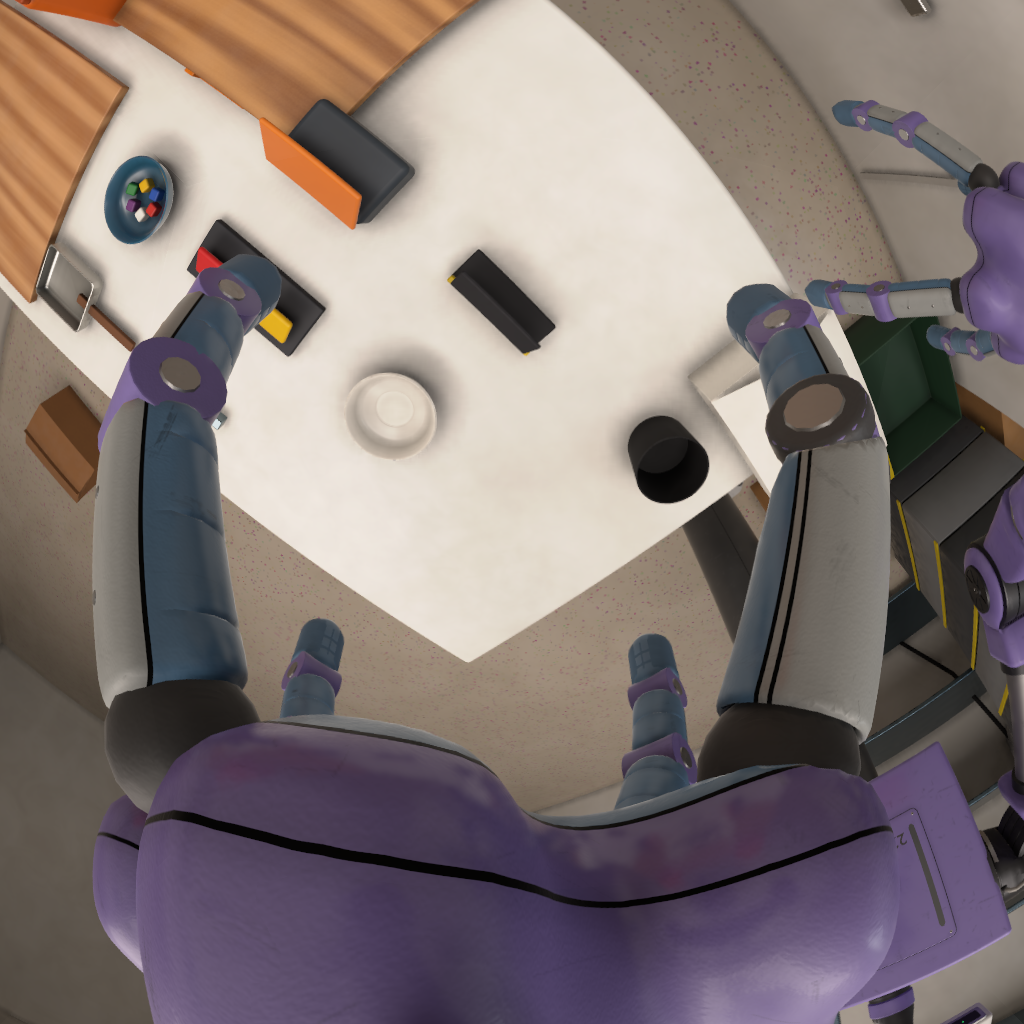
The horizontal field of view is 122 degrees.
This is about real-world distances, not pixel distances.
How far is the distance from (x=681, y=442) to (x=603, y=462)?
0.103 metres

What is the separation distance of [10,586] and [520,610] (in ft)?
11.357

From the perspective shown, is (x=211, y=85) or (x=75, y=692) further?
(x=75, y=692)

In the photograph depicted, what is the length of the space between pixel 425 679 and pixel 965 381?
2.452 m

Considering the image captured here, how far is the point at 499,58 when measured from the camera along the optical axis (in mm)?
330

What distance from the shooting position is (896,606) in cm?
179.1

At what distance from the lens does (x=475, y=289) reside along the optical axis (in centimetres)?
43.3

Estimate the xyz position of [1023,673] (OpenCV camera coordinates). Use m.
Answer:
(0.558, 0.176, 0.288)

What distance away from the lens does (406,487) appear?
0.624m

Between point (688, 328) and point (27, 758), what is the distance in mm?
4777

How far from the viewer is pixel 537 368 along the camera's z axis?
1.748 ft

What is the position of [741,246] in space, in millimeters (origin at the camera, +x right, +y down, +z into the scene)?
(257, -298, 440)

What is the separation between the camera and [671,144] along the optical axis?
380 mm

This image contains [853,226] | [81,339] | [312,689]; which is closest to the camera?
[312,689]

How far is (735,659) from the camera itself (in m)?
0.061

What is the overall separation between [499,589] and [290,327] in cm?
47.4

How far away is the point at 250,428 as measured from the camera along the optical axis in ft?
1.863

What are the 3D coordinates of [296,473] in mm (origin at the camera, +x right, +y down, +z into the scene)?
(-293, -52, 609)

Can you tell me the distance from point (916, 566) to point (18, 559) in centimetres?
446.7

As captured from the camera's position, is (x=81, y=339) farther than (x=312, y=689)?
Yes

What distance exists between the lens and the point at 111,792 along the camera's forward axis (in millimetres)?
2471

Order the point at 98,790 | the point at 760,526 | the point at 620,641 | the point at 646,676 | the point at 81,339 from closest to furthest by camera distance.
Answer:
the point at 646,676
the point at 81,339
the point at 760,526
the point at 620,641
the point at 98,790
